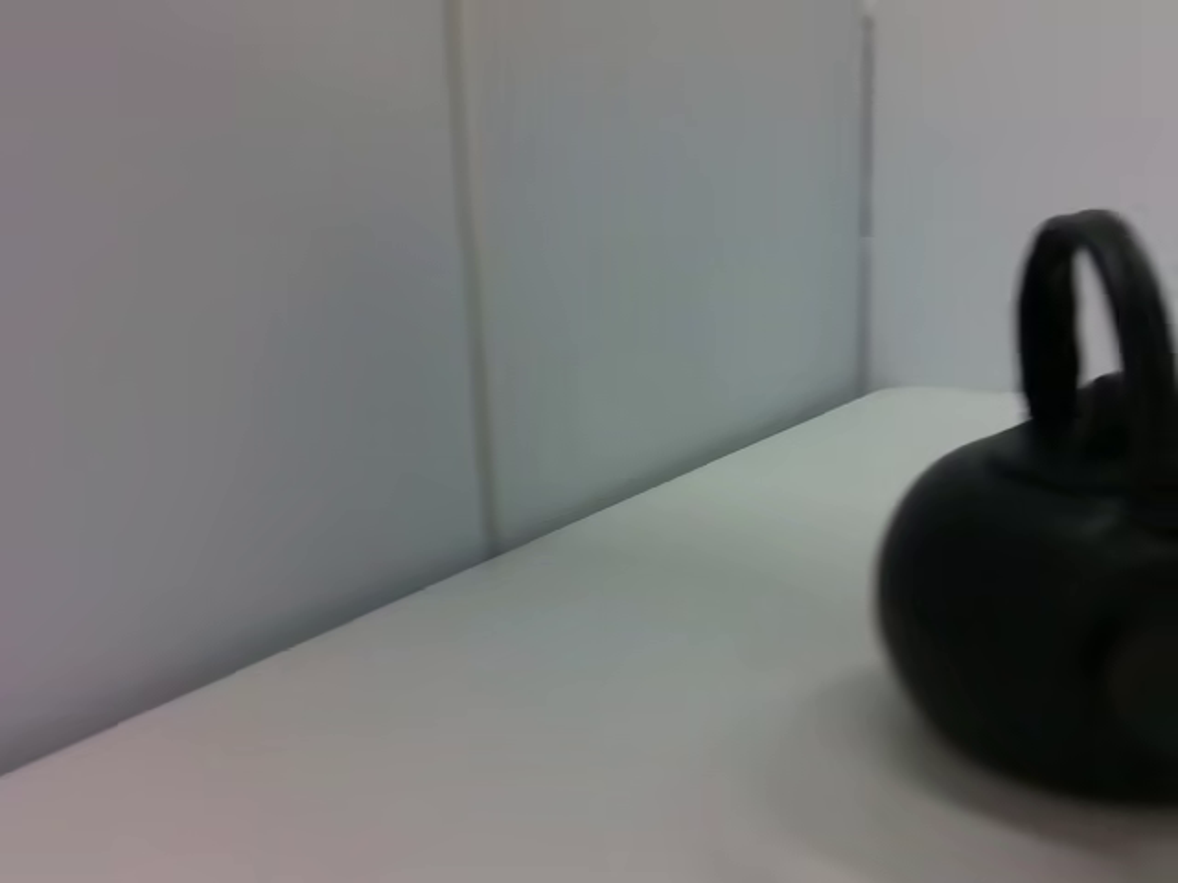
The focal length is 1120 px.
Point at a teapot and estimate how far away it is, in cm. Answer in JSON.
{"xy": [1029, 589], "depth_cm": 28.5}
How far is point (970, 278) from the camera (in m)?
0.784
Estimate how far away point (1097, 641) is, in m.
0.272
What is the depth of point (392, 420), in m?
0.494
